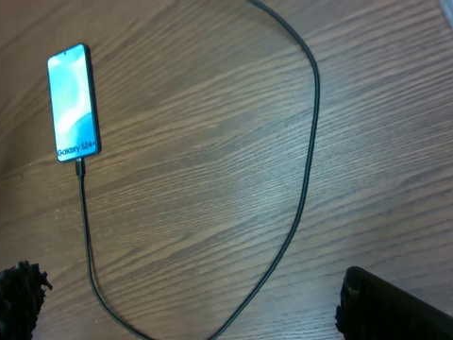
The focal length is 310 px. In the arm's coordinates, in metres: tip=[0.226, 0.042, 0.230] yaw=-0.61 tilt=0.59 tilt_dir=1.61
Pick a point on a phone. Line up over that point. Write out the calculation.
Phone: pixel (70, 65)
Going straight down, the gripper lands at: (282, 208)
Gap right in the image ~ -0.291 m
Gap up in the image ~ 0.189 m
Image right, in the arm's axes = (cos(yaw), sin(yaw)) = (cos(-0.61), sin(-0.61)) = (0.820, -0.573)
Image up, in the arm's axes = (-sin(yaw), cos(yaw)) = (0.573, 0.820)
Move = gap right * image right + gap up * image up = -0.291 * (0.820, -0.573) + 0.189 * (0.573, 0.820) = (-0.130, 0.322) m
Target = tip + move = (0.226, 0.042) + (-0.130, 0.322) = (0.096, 0.364) m
Length of the move = sqrt((-0.130)**2 + 0.322**2) = 0.347 m
Already lined up (within 0.02 m)? 0.347 >= 0.02, so no
